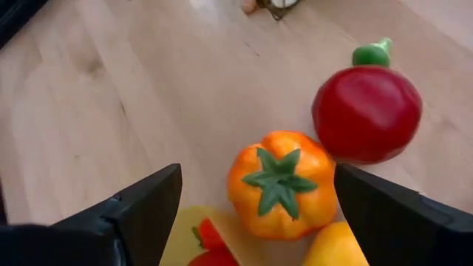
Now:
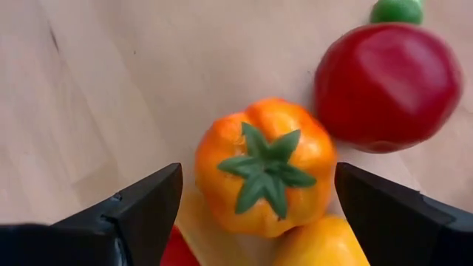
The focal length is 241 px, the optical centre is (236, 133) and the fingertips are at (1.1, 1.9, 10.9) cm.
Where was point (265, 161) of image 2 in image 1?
[277, 175]
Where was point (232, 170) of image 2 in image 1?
[251, 182]
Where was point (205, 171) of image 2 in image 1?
[233, 186]
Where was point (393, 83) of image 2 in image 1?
[367, 109]
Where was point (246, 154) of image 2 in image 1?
[262, 170]
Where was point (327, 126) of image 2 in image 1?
[327, 146]
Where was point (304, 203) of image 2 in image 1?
[311, 205]
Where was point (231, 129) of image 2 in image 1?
[250, 154]
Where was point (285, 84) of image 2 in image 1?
[294, 121]
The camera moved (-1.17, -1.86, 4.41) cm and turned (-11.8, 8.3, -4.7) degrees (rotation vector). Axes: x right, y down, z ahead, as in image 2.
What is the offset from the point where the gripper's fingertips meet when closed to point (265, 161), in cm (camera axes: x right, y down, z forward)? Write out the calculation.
In image 1: (277, 175)
Lens distortion: small
Without the rotation = (277, 175) rotated by (11.8, -8.3, 4.7) degrees = (240, 126)
Disparity in y = 126 − 161 = -35 px
Pixels from centre = 126 − 133 = -7 px
Depth = (focal length × move down − pixels from centre × move ahead) / disparity = (241 × (-1.86) − (-7) × 4.41) / (-35) = (-448.26 − (-30.87)) / (-35) = -417.39 / (-35) = 11.9 cm
Right of the camera = (x − centre x) × depth / focal length = (265 − 236) × 11.9 / 241 = 1.4 cm
Down from the camera = (y − centre y) × depth / focal length = (161 − 133) × 11.9 / 241 = 1.4 cm
Offset = (right, down, depth) − fingertips = (1.4, 1.4, 11.9) − (1.1, 1.9, 10.9) = (0.3, -0.5, 1.0) cm
Between the fingers? maybe
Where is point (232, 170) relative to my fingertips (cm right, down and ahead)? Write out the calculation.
In image 1: (251, 182)
Lens distortion: small
Without the rotation = (251, 182) rotated by (11.8, -8.3, 4.7) degrees = (214, 131)
Disparity in y = 131 − 170 = -39 px
Pixels from centre = 131 − 133 = -2 px
Depth = (focal length × move down − pixels from centre × move ahead) / disparity = (241 × (-1.86) − (-2) × 4.41) / (-39) = (-448.26 − (-8.82)) / (-39) = -439.44 / (-39) = 11.3 cm
Right of the camera = (x − centre x) × depth / focal length = (232 − 236) × 11.3 / 241 = -0.2 cm
Down from the camera = (y − centre y) × depth / focal length = (170 − 133) × 11.3 / 241 = 1.7 cm
Offset = (right, down, depth) − fingertips = (-0.2, 1.7, 11.3) − (1.1, 1.9, 10.9) = (-1.3, -0.2, 0.4) cm
Between the fingers? yes
